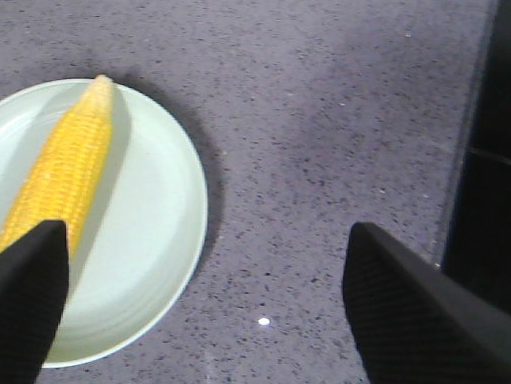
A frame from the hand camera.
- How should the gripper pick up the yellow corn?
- Grasp it gently across its narrow middle and lift it straight up.
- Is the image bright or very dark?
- Fairly bright, with soft shadows
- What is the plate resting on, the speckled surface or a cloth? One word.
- Surface
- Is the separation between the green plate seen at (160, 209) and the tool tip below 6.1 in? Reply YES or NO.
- NO.
